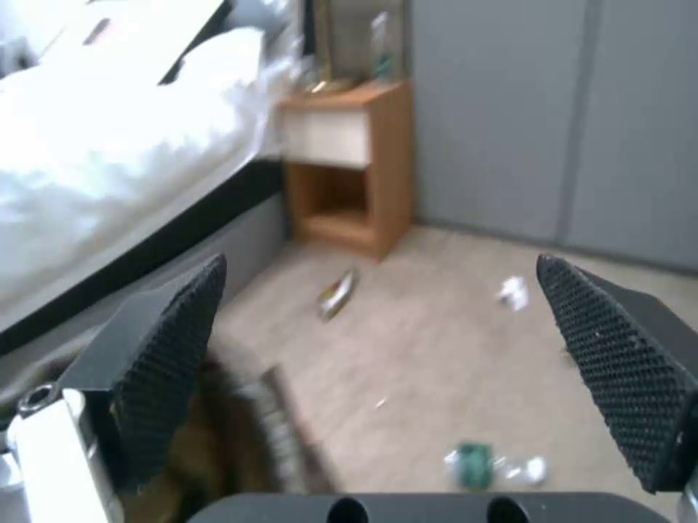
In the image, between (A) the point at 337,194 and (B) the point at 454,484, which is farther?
(A) the point at 337,194

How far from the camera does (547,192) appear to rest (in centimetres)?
124.5

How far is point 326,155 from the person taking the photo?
126.9cm

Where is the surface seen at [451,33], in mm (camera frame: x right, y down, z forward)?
(354, -588, 1216)

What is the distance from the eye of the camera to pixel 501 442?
746 mm

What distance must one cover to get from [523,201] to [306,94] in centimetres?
84.6

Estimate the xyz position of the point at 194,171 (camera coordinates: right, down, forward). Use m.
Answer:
(-0.442, -0.195, 1.018)

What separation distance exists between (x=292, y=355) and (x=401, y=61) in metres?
0.92

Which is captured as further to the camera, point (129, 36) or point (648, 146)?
point (129, 36)

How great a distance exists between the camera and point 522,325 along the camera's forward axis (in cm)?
100.8

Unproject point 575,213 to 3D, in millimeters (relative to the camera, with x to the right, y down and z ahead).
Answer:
(783, -126, 1220)

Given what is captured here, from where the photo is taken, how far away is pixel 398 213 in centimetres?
140.6

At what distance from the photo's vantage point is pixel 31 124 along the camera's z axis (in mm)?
753

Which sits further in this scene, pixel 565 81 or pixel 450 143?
pixel 450 143

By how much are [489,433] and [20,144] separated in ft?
3.57

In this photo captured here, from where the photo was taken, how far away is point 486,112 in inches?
49.36

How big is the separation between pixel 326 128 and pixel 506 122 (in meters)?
0.63

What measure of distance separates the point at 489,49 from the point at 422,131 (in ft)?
1.07

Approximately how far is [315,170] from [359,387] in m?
0.85

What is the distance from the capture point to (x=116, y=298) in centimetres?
92.5

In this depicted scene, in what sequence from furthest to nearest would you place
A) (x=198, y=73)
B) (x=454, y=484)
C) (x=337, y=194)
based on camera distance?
1. (x=337, y=194)
2. (x=198, y=73)
3. (x=454, y=484)

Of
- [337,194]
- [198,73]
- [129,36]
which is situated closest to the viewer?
[198,73]

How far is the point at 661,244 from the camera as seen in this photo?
43.88 inches
